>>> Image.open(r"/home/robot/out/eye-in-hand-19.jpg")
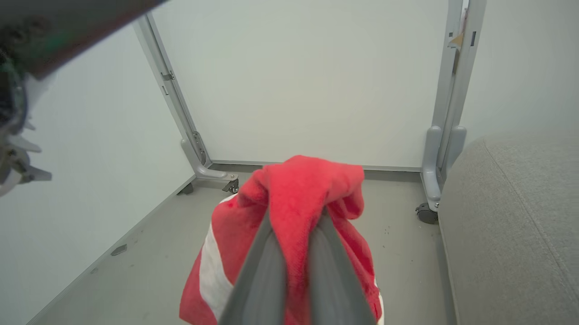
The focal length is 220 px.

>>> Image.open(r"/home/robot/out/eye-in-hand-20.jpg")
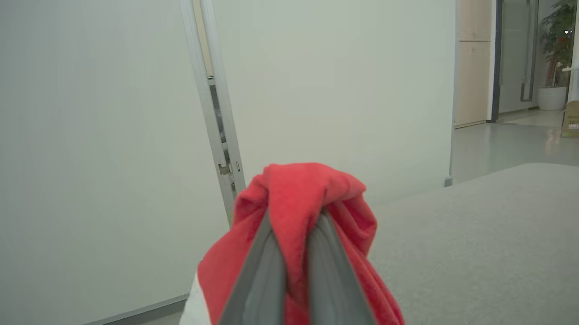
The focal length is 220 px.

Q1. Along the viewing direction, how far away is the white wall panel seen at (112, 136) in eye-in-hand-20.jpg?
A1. Approx. 60.4 cm.

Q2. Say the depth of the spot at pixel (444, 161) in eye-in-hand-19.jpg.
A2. Approx. 72.6 cm.

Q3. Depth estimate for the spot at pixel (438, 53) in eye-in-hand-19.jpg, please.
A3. Approx. 59.6 cm.

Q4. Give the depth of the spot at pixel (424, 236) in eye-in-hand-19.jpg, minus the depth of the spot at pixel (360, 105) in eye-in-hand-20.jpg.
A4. -18.9 cm.

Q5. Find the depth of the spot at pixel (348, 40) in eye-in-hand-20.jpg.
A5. Approx. 74.8 cm.

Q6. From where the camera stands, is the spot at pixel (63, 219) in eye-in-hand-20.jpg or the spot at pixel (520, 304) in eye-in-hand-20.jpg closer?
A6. The spot at pixel (520, 304) in eye-in-hand-20.jpg.

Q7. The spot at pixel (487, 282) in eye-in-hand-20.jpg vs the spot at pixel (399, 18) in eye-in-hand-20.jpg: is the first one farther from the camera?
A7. Nope.

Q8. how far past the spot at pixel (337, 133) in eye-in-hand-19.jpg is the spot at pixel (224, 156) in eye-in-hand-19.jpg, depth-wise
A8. Approx. 25.2 cm.

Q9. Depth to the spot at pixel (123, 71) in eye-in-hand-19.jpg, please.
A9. Approx. 69.4 cm.

